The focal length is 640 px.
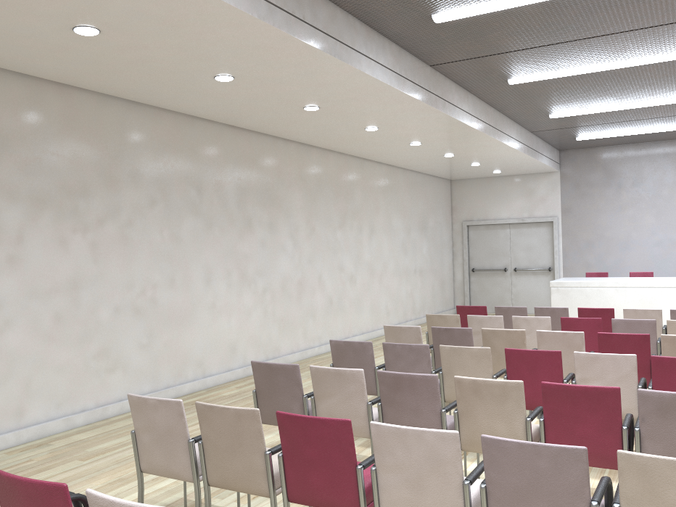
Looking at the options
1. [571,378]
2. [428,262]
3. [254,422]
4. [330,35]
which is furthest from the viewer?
[428,262]

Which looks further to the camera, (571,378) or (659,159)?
(659,159)

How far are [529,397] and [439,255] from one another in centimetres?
1093

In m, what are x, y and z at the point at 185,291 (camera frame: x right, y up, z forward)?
(-1.92, -0.47, 8.07)

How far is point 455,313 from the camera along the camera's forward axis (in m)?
16.8

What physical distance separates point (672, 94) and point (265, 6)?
765cm

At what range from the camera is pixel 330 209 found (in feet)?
37.1

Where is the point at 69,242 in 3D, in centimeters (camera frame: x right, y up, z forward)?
(-275, 11, 660)

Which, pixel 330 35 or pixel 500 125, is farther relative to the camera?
pixel 500 125

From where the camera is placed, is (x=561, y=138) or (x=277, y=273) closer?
(x=277, y=273)

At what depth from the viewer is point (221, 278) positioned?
8.69 metres

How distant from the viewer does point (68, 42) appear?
17.3ft

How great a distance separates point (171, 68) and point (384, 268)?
308 inches

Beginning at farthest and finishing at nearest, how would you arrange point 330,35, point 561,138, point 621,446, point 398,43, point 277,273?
point 561,138 → point 277,273 → point 398,43 → point 330,35 → point 621,446

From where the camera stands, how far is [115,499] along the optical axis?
2.22 meters

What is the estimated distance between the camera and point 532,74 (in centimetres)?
855

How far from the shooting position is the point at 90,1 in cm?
444

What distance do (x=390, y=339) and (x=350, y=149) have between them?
5026 mm

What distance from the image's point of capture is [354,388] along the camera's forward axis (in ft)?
15.0

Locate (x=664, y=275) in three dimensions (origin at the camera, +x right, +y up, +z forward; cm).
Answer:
(735, -49, 1450)

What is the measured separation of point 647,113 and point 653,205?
153 inches

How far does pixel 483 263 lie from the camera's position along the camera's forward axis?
54.4 ft

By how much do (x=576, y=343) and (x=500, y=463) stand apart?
12.1 feet
